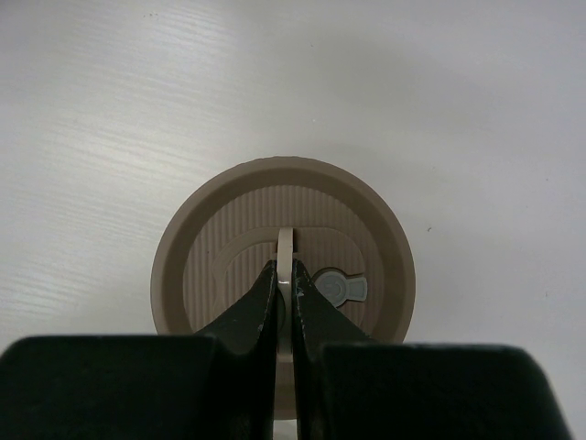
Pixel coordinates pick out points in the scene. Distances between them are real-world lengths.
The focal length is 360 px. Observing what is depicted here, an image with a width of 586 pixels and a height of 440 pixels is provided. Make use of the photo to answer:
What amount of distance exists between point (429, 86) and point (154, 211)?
19.6cm

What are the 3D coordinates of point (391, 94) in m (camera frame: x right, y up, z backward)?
(0.065, 0.084, -0.235)

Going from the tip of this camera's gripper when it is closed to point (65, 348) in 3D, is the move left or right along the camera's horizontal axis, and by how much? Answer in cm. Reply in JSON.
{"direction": "left", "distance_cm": 1.8}

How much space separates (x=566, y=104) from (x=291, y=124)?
7.75 inches

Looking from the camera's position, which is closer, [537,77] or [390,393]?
[390,393]

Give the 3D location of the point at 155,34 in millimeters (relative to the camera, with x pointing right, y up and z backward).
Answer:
(-84, 115, -216)

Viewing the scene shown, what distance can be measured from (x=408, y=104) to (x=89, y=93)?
0.656 ft

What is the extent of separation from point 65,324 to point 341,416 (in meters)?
0.235

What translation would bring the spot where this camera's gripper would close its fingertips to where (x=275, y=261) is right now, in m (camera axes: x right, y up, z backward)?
(-0.004, 0.004, 0.000)

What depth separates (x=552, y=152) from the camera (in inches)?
9.85

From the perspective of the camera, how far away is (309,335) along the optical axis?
3.15 inches

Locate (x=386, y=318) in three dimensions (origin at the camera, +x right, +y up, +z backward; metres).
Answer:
(0.041, -0.041, -0.156)

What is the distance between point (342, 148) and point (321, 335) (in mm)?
170

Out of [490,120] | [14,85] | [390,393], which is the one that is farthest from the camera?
[490,120]

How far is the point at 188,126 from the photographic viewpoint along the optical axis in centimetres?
22.0

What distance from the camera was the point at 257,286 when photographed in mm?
119

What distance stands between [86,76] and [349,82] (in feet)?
0.528

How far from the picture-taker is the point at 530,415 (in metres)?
0.030

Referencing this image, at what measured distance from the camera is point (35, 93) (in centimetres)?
20.9

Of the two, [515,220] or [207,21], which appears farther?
[515,220]

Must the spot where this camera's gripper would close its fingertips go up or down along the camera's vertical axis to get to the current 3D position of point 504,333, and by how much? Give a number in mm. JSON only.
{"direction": "down", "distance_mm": 57}

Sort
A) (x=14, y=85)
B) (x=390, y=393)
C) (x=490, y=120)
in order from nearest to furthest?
(x=390, y=393) < (x=14, y=85) < (x=490, y=120)

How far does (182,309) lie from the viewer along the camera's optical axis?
15.5 centimetres

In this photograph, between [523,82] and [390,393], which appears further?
[523,82]

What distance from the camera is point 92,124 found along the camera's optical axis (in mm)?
213

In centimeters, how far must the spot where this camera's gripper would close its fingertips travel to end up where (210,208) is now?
4.2

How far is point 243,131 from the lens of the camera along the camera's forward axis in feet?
0.734
